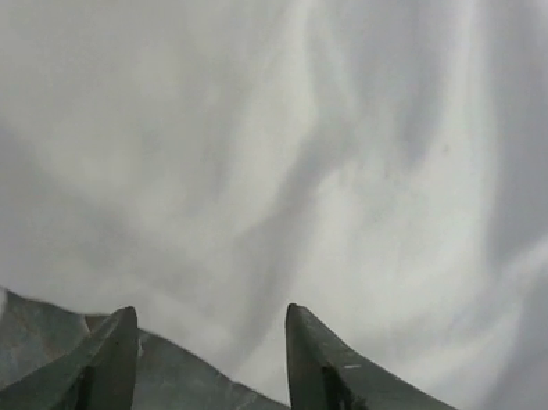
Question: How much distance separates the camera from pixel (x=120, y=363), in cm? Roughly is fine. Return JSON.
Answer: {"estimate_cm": 12}

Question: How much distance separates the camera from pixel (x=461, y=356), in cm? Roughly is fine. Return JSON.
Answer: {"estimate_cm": 22}

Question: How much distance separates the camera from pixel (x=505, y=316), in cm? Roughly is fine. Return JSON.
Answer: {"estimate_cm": 22}

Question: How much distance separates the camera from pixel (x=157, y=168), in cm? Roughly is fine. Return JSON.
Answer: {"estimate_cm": 18}

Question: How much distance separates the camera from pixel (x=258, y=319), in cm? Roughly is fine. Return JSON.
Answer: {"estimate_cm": 20}

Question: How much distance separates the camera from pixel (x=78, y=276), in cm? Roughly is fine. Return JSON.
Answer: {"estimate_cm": 18}

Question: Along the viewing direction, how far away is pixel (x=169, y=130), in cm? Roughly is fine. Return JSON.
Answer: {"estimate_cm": 18}

